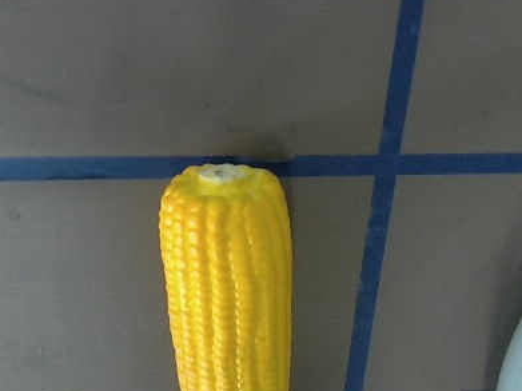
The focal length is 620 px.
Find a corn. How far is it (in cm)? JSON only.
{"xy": [226, 239], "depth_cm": 22.1}
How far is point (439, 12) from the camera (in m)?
0.247
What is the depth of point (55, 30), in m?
0.229
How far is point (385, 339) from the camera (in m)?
0.304
